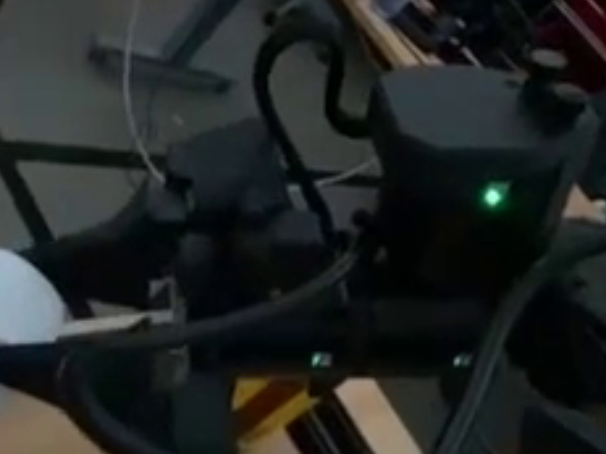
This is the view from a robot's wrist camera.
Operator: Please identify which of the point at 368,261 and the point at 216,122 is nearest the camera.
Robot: the point at 368,261
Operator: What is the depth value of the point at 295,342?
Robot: 325 mm
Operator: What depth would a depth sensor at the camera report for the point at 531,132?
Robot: 300 mm
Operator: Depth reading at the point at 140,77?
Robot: 2933 mm
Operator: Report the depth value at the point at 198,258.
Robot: 338 mm
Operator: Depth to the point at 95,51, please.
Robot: 2820 mm
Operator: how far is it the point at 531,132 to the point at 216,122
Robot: 2888 mm
